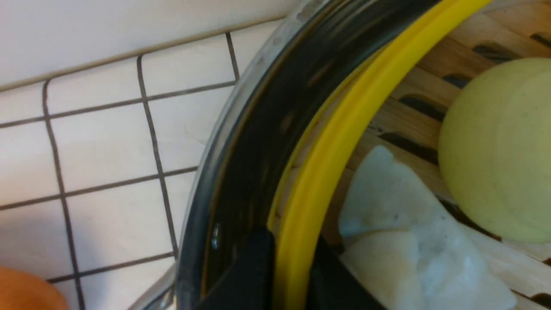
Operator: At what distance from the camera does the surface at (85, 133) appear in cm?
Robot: The depth is 18.3 cm.
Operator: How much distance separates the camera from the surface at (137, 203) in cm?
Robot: Approximately 18.2 cm.
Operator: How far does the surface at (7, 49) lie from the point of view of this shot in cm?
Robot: I'd say 17.5 cm.
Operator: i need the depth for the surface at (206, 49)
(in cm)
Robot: 18.9 cm, roughly.
